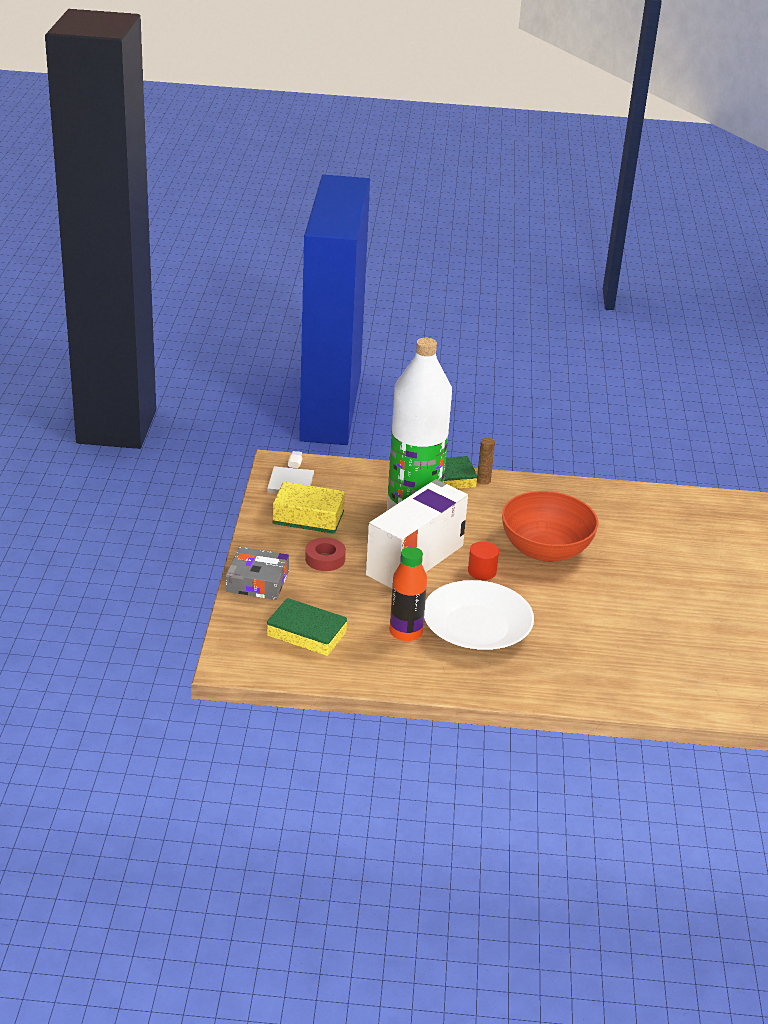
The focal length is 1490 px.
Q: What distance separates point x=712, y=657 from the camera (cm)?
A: ~214 cm
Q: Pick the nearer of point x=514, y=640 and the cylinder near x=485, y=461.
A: point x=514, y=640
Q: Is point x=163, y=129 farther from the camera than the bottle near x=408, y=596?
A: yes
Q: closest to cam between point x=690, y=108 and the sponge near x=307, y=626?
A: the sponge near x=307, y=626
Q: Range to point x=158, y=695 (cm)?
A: ~326 cm
